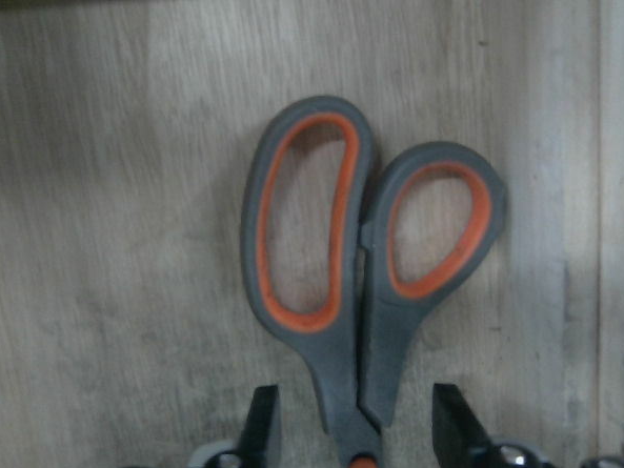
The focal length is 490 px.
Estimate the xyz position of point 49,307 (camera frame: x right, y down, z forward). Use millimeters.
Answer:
(-79, 22, 149)

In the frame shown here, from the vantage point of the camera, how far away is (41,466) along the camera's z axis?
158 mm

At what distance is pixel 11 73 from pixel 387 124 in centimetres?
10.8

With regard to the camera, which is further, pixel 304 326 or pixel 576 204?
pixel 304 326

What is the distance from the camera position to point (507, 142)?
14.6 cm

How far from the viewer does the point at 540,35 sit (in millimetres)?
127

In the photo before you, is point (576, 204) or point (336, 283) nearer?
point (576, 204)

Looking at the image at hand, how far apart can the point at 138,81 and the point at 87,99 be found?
15 mm

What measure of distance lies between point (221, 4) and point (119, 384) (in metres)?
0.119

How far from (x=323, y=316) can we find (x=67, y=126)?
9.2 centimetres

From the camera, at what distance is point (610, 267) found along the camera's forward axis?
0.391 ft

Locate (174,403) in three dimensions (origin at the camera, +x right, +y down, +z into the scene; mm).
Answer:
(-44, 55, 157)

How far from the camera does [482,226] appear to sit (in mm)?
146

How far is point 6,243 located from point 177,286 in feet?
0.166

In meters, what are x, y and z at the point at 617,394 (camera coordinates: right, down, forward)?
(0.076, 0.040, 0.121)

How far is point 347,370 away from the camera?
15.0 cm

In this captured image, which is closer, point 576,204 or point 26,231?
point 576,204

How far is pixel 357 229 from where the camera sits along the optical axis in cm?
14.5

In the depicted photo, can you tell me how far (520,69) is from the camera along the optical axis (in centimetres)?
13.6

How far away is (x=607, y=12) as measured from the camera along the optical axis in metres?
0.112
